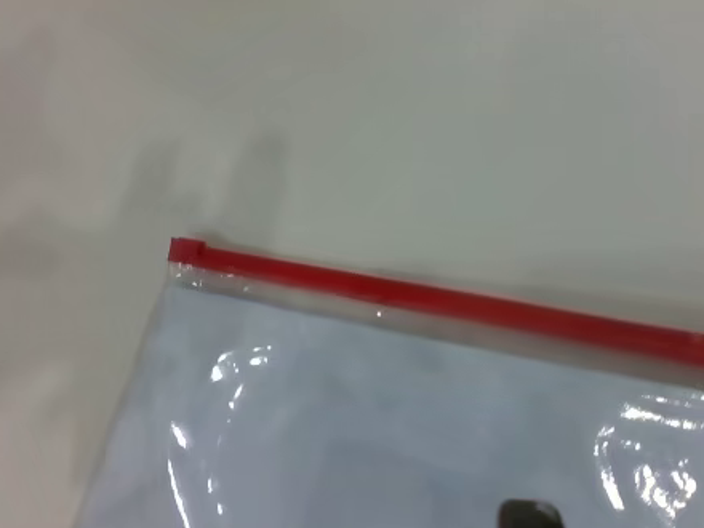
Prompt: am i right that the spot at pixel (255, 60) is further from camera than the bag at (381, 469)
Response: Yes

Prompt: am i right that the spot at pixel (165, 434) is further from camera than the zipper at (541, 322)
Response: Yes

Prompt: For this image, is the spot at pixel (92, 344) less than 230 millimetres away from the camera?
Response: No

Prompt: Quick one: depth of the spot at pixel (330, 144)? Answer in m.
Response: That's 0.378 metres.

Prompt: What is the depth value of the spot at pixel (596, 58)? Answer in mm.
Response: Maybe 317 millimetres.

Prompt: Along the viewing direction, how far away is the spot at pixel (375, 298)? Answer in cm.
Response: 34.0 centimetres or so.

